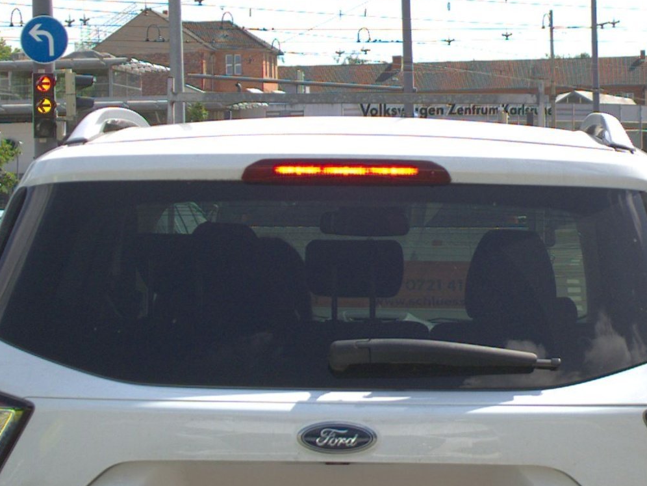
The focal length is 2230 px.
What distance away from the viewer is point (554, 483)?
359 cm

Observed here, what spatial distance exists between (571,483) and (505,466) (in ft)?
0.46

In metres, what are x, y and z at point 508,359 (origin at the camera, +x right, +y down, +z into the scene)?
(0.30, 0.19, 3.59)

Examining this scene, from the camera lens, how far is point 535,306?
361 centimetres

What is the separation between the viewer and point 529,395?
11.9 ft

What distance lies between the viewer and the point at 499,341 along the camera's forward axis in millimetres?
3615

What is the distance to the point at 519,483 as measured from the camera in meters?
3.58

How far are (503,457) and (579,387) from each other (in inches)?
6.6

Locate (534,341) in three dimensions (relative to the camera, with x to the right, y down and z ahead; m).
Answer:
(0.34, 0.16, 3.61)

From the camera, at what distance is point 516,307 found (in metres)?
3.63

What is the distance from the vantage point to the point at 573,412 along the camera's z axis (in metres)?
3.56

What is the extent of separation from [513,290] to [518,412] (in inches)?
8.0

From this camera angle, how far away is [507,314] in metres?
3.57

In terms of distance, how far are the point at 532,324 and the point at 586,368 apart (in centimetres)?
11

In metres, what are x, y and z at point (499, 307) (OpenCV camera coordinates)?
(0.29, 0.10, 3.63)

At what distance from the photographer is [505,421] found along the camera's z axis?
3.56 meters
